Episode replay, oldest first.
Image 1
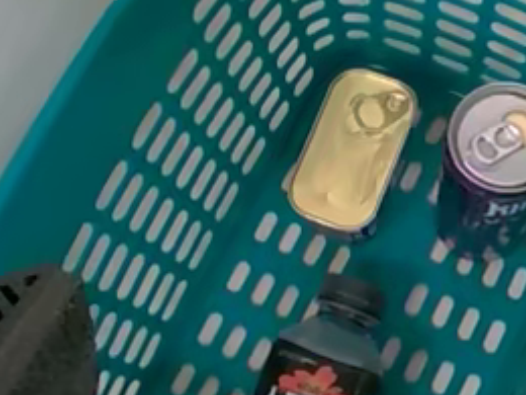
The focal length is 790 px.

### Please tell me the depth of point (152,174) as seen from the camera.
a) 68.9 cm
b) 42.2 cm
b)

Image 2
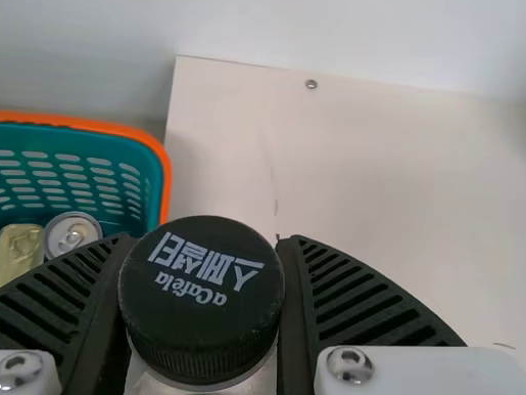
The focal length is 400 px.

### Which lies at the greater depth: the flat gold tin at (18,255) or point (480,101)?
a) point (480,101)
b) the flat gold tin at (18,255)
a)

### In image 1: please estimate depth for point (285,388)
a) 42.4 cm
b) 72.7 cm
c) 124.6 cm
a)

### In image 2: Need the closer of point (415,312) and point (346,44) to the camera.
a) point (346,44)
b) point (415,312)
b)

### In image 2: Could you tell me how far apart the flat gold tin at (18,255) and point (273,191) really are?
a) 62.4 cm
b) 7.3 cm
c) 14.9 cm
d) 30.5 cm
d)

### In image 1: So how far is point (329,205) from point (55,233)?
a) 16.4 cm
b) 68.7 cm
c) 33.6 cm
a)

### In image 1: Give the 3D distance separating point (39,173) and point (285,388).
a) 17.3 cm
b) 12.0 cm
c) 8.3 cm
a)

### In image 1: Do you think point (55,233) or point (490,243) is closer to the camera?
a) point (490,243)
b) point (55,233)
b)

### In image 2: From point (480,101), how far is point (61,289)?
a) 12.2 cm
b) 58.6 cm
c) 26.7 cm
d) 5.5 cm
b)

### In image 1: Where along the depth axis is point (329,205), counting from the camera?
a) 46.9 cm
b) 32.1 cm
a)

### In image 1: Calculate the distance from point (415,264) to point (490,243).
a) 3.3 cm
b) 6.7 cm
b)

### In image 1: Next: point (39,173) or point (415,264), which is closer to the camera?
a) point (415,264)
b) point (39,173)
b)

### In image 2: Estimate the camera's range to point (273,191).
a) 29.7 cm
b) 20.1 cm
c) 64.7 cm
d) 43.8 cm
d)

